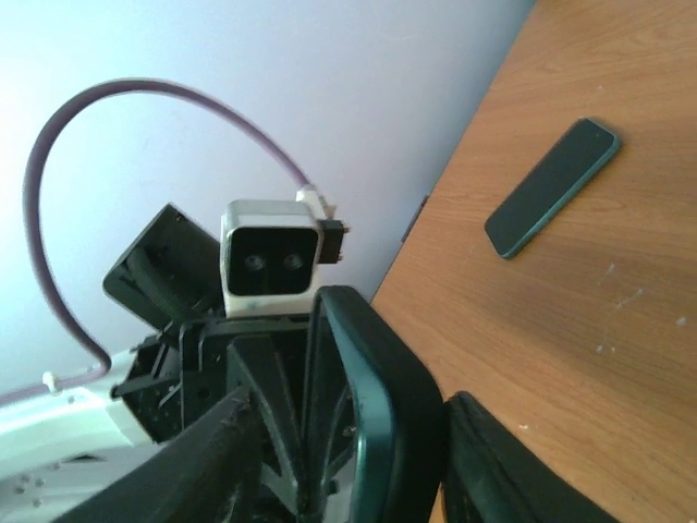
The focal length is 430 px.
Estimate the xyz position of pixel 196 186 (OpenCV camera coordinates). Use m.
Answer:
(-0.221, -0.106, 0.621)

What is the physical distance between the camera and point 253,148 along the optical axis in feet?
2.071

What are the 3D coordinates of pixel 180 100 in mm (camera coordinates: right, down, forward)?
(-234, -221, 589)

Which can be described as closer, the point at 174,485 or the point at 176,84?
the point at 174,485

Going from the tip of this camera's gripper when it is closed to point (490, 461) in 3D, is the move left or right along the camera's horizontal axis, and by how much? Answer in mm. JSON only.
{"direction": "right", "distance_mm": 21}

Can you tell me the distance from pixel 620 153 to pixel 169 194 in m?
0.553

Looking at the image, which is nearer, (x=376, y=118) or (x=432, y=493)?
(x=432, y=493)

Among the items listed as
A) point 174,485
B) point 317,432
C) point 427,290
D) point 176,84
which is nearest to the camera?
point 174,485

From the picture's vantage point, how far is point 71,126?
1.825ft

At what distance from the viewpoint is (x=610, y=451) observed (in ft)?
0.874

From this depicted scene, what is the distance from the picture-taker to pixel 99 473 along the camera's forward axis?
356mm

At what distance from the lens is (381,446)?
79mm

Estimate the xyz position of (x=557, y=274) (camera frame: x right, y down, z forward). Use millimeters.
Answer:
(181, 13, 367)

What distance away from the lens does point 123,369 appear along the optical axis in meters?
0.310

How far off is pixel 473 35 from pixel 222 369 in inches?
26.91

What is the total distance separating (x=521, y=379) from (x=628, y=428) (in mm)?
93

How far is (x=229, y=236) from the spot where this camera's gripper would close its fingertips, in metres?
0.110

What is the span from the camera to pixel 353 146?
2.203 ft

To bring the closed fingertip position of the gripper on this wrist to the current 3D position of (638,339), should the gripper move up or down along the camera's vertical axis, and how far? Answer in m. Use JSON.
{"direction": "down", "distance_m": 0.021}

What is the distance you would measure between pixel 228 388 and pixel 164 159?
48.9 cm

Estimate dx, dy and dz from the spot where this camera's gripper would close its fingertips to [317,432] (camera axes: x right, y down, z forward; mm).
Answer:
(-12, 28, 55)

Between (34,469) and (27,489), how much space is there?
20mm

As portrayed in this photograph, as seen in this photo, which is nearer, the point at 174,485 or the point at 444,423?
the point at 174,485

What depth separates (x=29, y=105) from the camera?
533 millimetres

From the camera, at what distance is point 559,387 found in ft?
1.038

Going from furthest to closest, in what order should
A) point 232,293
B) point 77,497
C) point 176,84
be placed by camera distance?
point 176,84 → point 77,497 → point 232,293

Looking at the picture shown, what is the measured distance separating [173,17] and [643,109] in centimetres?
56.3
